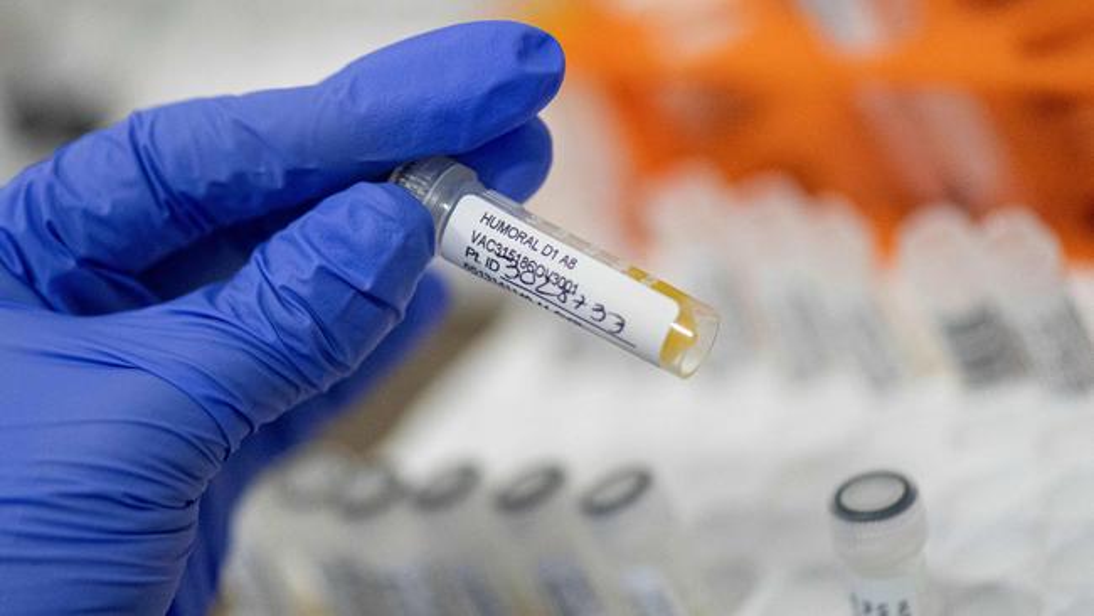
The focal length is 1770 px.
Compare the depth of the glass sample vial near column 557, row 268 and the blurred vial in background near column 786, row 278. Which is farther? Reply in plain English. The blurred vial in background is the more distant one.
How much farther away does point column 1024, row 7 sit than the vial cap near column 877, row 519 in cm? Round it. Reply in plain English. That's about 6 cm.
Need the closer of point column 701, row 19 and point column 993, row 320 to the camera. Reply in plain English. Point column 993, row 320 sits closer.
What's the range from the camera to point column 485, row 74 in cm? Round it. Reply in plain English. Looks like 24 cm.
